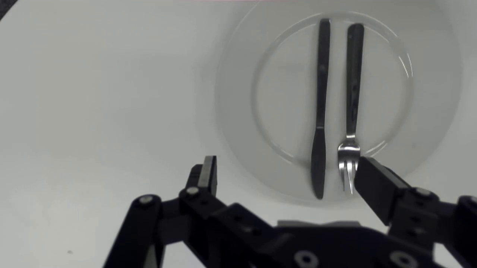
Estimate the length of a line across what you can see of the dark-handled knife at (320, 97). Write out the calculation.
Actual size ≈ 21.4 cm
Edge pixels: (317, 198), (323, 18)
Apparent size = sqrt((323 - 317)^2 + (198 - 18)^2) = 180 px
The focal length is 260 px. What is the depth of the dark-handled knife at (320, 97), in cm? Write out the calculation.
Distance from the camera = focal length * actual size / apparent size = 260 * 21.4 / 180 = 30.9 cm
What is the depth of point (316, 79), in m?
0.293
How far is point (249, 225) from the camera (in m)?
0.087
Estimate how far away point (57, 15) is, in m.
0.300
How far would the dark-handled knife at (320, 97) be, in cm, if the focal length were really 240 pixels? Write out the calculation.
Distance from the camera = focal length * actual size / apparent size = 240 * 21.4 / 180 = 28.5 cm
